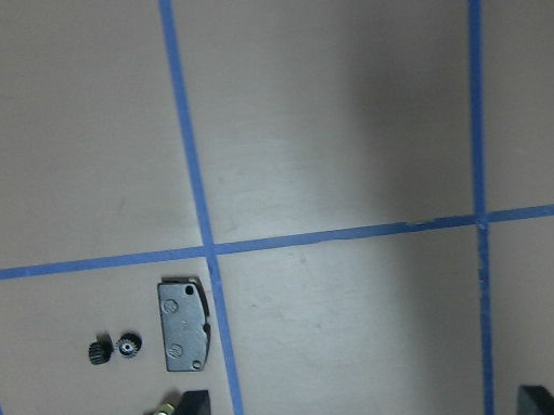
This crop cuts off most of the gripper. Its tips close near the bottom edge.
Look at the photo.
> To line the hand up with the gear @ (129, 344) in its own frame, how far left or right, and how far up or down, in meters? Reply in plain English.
To line the gripper up with the gear @ (129, 344) in its own frame, it should move 0.194 meters to the left and 0.094 meters down.
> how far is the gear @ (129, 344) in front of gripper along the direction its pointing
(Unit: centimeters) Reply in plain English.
In the gripper's forward direction, the gap from the tips to the gear @ (129, 344) measures 29.9 centimeters.
